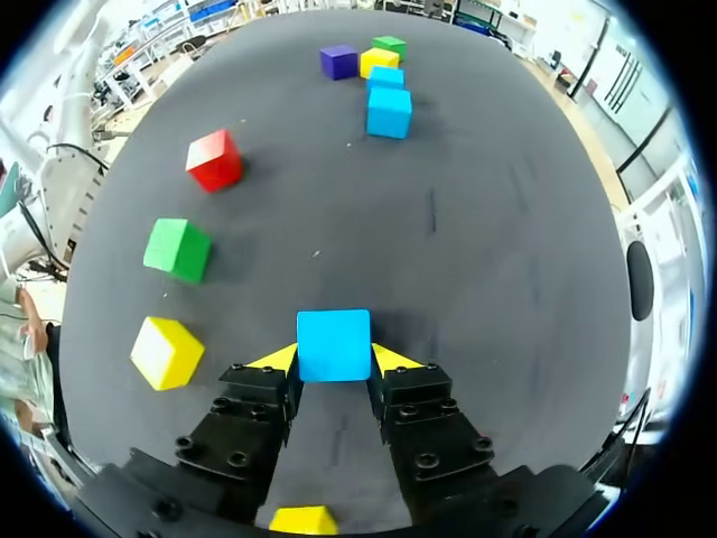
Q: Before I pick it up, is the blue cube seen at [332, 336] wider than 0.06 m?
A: no
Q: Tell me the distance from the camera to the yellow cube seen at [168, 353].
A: 0.088 m
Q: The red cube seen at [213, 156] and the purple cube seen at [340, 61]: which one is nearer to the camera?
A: the red cube
